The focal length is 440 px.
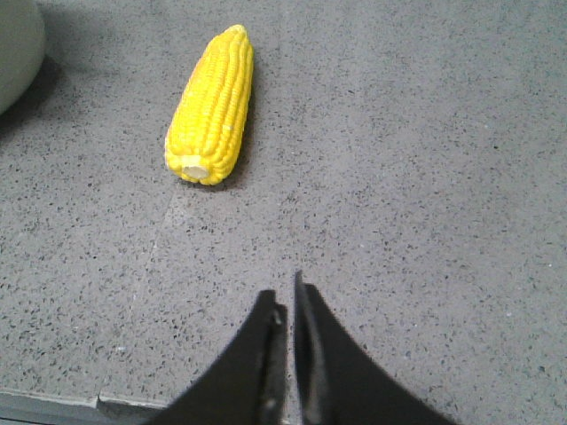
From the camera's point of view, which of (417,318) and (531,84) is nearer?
(417,318)

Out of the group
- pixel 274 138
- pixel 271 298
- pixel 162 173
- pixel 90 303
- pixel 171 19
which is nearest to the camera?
pixel 271 298

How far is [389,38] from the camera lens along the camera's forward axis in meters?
0.445

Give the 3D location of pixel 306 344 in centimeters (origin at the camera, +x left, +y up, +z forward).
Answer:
(-0.5, -3.0, 10.2)

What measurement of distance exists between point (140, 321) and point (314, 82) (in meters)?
0.257

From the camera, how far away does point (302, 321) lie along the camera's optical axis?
0.107m

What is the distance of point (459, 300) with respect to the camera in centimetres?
26.9

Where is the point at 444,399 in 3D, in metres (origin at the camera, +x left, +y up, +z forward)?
(-0.085, -0.098, 0.235)

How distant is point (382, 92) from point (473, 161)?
4.06 inches

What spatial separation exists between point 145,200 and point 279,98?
15.1cm

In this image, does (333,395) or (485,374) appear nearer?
(333,395)

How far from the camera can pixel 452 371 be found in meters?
0.244

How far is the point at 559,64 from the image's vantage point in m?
0.420

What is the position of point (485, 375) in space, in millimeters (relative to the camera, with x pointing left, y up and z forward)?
(-110, -89, 243)

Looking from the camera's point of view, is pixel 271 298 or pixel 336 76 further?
pixel 336 76

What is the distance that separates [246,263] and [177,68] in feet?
0.732

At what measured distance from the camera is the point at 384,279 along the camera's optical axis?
277 mm

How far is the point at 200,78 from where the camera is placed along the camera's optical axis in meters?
0.327

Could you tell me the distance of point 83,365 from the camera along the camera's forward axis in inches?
9.58

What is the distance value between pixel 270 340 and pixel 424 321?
0.190m

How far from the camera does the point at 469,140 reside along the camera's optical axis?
0.354m

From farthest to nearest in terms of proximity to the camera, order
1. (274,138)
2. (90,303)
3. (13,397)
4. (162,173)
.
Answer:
(274,138) > (162,173) > (90,303) > (13,397)

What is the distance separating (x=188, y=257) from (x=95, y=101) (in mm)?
187
